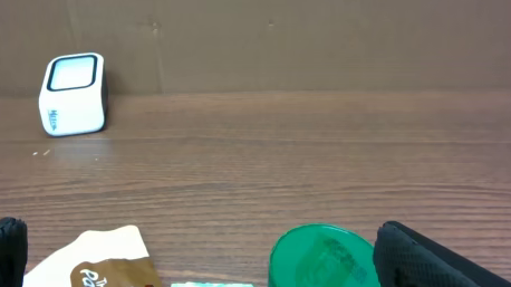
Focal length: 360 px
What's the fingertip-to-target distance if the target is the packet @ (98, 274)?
21.1 cm
